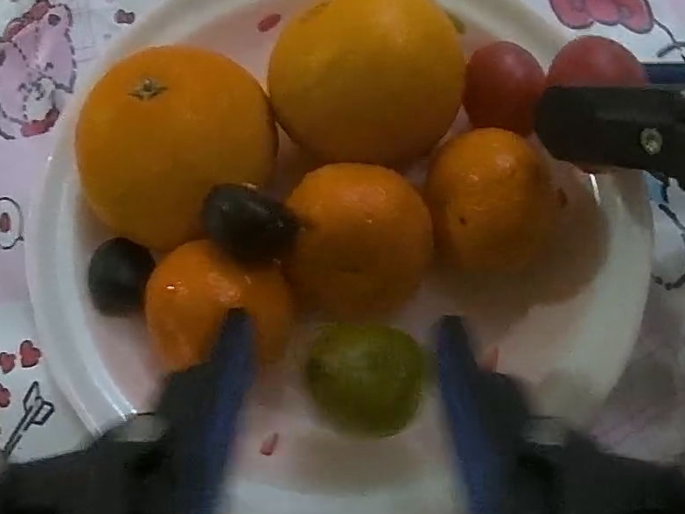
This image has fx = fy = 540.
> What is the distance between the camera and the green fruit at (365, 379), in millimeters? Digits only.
134
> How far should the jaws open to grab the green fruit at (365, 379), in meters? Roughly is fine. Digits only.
0.03
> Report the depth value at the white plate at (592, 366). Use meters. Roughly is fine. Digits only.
0.13
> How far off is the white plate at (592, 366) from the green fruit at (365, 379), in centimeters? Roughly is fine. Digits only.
6
